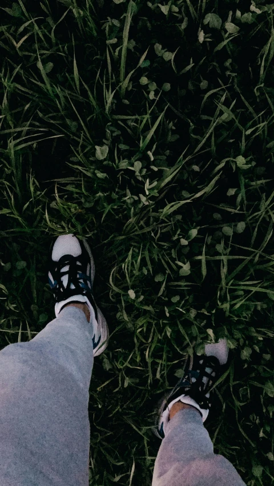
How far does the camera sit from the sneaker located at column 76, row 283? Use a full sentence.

Measured from the camera, the sneaker located at column 76, row 283 is 1157mm away.

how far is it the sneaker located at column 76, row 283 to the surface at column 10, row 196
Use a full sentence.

A string stretched from the sneaker located at column 76, row 283 to the surface at column 10, row 196 would measure 239mm.

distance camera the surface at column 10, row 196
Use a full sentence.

The camera is separated from the surface at column 10, row 196 by 1110mm.

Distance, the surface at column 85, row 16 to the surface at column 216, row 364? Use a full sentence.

The segment joining the surface at column 85, row 16 and the surface at column 216, row 364 has a length of 804mm.

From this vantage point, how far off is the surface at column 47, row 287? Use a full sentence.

The surface at column 47, row 287 sits 1170mm from the camera.

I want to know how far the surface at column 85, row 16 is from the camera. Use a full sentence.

The estimated depth of the surface at column 85, row 16 from the camera is 1048mm.

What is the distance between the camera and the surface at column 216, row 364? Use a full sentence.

From the viewpoint of this photo, the surface at column 216, row 364 is 1171mm away.

